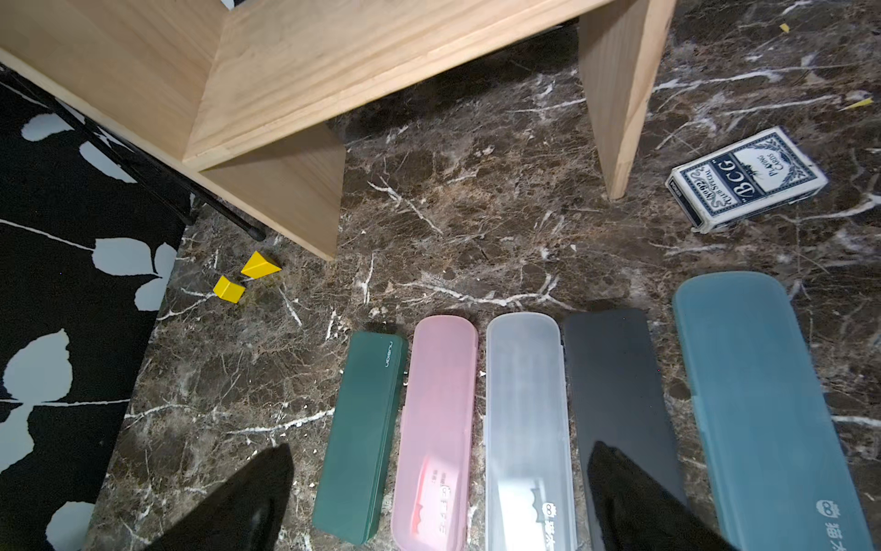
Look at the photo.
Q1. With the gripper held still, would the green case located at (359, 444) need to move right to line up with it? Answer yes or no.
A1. Yes.

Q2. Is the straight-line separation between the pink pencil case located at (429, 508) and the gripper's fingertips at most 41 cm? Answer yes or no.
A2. Yes.

